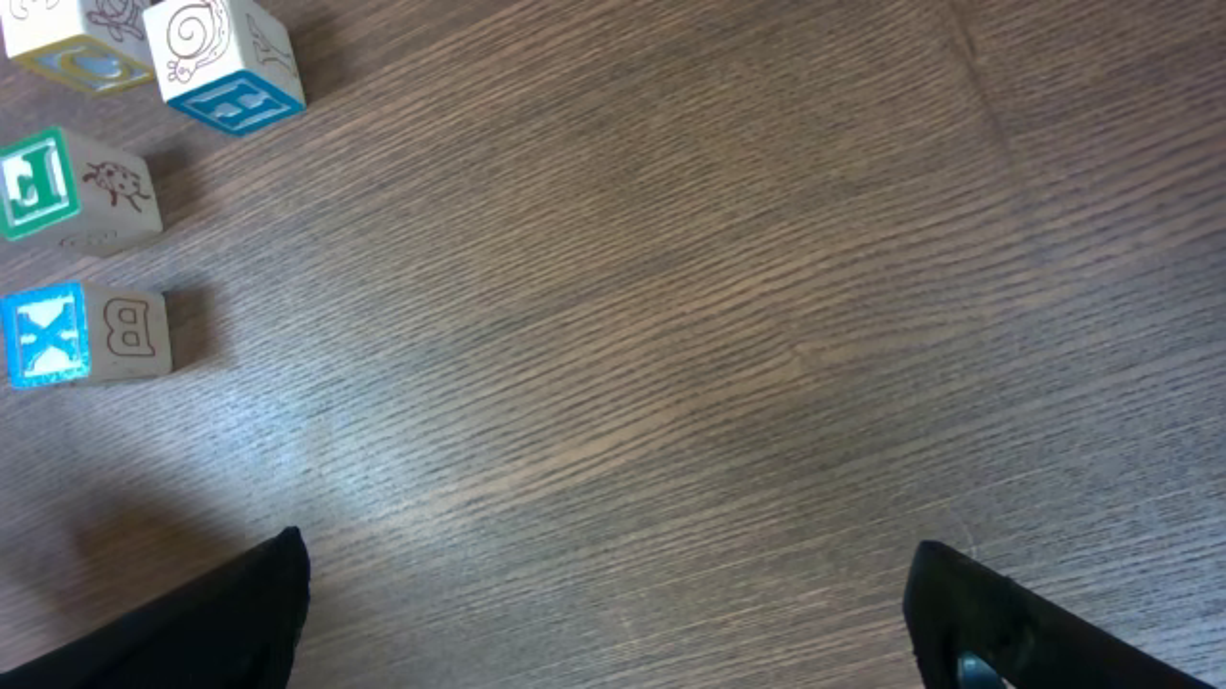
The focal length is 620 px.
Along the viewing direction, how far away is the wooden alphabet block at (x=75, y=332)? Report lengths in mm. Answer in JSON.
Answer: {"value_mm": 188}
